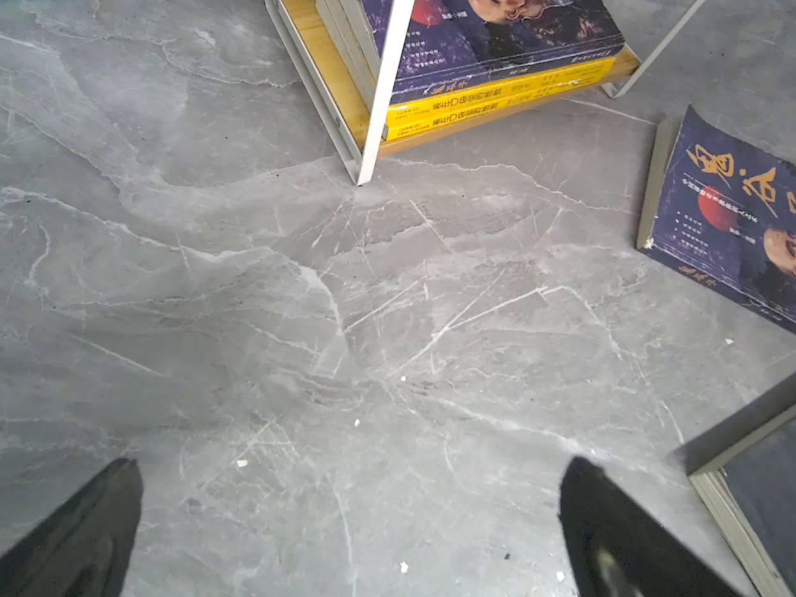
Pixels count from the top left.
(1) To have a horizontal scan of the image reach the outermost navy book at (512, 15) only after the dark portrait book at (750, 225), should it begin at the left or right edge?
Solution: right
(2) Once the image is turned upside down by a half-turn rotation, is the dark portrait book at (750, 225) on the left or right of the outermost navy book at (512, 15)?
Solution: left
